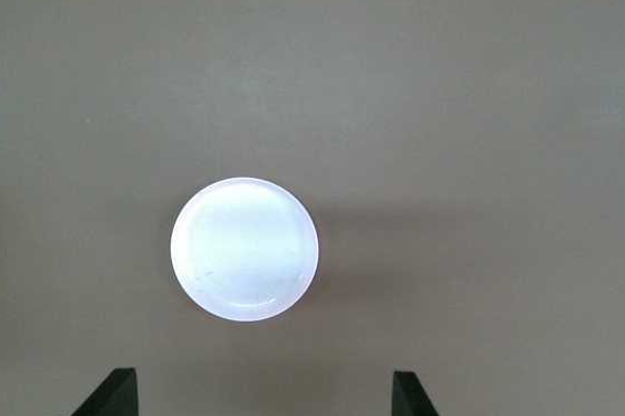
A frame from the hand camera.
1. Is the white plate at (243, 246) beyond where the jaws end up after a 20 inches advance along their pointing direction?
no
2. Exercise: find the lateral displacement from the fingertips to the white plate. Answer in a sentence.
The left/right gap between the gripper fingers and the white plate measures 2.2 inches left.
